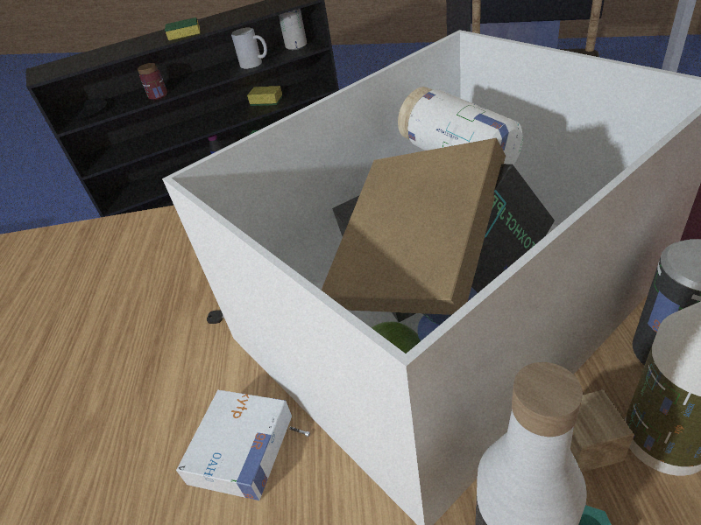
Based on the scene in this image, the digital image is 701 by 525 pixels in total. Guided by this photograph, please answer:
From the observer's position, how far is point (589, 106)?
0.551 metres

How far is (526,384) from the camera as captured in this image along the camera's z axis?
9.68 inches

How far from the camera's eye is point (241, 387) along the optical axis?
55.5cm

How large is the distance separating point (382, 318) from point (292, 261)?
0.123 metres

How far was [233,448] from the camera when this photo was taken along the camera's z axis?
47.0 centimetres

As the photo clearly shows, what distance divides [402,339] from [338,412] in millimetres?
94

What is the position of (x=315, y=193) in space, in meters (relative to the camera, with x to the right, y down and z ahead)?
(-0.040, -0.077, 0.585)

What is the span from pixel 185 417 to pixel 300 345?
0.206 m

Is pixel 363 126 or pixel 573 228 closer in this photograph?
pixel 573 228

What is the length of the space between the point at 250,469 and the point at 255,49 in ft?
4.983

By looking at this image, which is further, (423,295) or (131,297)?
(131,297)

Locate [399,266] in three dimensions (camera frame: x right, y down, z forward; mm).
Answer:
(36, 3, 383)

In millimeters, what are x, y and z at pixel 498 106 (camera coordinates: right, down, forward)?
(181, -191, 642)

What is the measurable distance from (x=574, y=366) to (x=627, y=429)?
0.294ft

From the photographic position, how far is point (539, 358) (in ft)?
1.373

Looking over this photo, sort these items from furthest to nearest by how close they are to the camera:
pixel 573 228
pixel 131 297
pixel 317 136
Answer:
pixel 131 297
pixel 317 136
pixel 573 228

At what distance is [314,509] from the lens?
0.448 m

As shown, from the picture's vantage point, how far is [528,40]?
2.162 m

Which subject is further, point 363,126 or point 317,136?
point 363,126

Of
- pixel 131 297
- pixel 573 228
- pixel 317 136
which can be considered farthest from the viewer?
pixel 131 297

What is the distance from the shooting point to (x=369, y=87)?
569 mm

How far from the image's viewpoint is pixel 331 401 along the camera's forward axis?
42.6 cm

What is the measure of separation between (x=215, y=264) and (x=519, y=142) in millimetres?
317
